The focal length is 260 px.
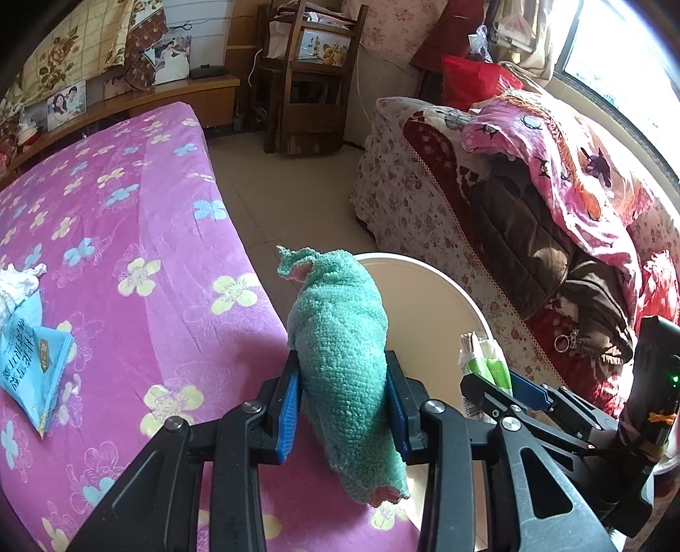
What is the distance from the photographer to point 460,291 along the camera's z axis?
340 millimetres

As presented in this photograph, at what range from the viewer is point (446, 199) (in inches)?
20.98

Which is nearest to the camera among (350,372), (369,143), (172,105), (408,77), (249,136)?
(350,372)

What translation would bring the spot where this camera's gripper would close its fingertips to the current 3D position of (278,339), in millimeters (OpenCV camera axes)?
(-38, -5, 29)

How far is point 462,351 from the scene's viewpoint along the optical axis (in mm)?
182

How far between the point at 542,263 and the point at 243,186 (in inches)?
41.11

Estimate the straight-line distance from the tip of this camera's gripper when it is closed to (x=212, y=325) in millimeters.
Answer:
85

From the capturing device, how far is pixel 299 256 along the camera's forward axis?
13.8 cm

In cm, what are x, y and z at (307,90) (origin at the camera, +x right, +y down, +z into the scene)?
(-17.3, -107.6, 108.4)

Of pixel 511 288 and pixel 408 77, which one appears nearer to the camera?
pixel 511 288

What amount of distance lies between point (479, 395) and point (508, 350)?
1.512ft

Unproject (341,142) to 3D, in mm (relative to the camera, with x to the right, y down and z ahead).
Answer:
(14, -812, 1250)

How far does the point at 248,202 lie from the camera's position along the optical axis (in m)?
0.910

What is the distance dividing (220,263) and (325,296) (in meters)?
0.110

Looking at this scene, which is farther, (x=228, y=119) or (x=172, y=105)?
(x=228, y=119)

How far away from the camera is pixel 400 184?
67.3 cm

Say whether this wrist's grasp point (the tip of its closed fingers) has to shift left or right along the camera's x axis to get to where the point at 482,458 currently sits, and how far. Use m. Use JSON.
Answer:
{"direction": "right", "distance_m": 0.047}

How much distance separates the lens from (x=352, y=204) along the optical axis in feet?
3.029

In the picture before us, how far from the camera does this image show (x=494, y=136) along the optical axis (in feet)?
1.165

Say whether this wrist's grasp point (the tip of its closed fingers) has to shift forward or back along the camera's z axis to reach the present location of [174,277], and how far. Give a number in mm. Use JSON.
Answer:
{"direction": "forward", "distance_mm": 34}

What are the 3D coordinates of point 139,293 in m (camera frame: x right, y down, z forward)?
(-0.145, 0.001, 0.149)

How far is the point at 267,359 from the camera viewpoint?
0.149m

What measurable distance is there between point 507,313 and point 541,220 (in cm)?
21.3

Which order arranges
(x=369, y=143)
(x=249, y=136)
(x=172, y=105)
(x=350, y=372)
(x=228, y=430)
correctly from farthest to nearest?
(x=249, y=136) > (x=369, y=143) > (x=172, y=105) > (x=350, y=372) > (x=228, y=430)

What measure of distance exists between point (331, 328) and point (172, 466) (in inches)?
3.01

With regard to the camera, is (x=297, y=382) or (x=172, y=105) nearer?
(x=297, y=382)

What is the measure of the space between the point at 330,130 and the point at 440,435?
4.608 ft
